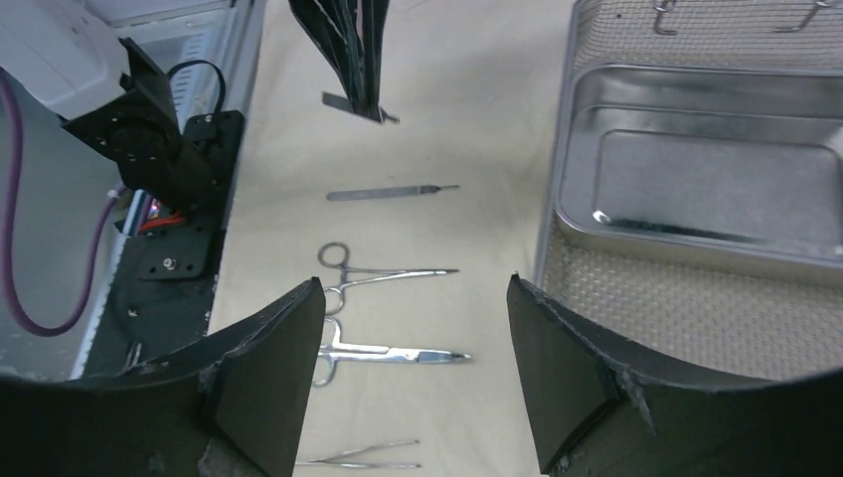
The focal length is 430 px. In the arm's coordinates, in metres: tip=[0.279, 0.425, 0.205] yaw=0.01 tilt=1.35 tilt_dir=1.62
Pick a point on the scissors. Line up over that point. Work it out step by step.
Scissors: at (422, 272)
Spot straight below the gripper: (459, 375)
Gap right in the image ≈ -0.027 m
Gap up in the image ≈ 0.083 m
Image right, in the arm's axes = (cos(yaw), sin(yaw)) = (cos(0.01), sin(0.01)) = (1.000, 0.010)
Image up, in the arm's axes = (-sin(yaw), cos(yaw)) = (-0.010, 1.000)
Move = gap right * image right + gap up * image up = -0.027 * (1.000, 0.010) + 0.083 * (-0.010, 1.000) = (-0.028, 0.083) m
Goal = tip + move = (0.279, 0.425) + (-0.028, 0.083) = (0.251, 0.508) m
Length of the move = sqrt((-0.028)^2 + 0.083^2) = 0.088 m
Lined up already (within 0.02 m)? 0.088 >= 0.02, so no
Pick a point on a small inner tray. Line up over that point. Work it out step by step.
Small inner tray: at (704, 168)
Spot straight below the gripper: (459, 375)
Gap right in the image ≈ 0.203 m
Gap up in the image ≈ 0.152 m
Image right, in the arm's axes = (cos(yaw), sin(yaw)) = (cos(0.01), sin(0.01)) = (1.000, 0.010)
Image up, in the arm's axes = (-sin(yaw), cos(yaw)) = (-0.010, 1.000)
Move = gap right * image right + gap up * image up = 0.203 * (1.000, 0.010) + 0.152 * (-0.010, 1.000) = (0.201, 0.154) m
Goal = tip + move = (0.279, 0.425) + (0.201, 0.154) = (0.480, 0.579) m
Length of the move = sqrt(0.201^2 + 0.154^2) = 0.253 m
Lined up already (within 0.02 m)? 0.253 >= 0.02, so no
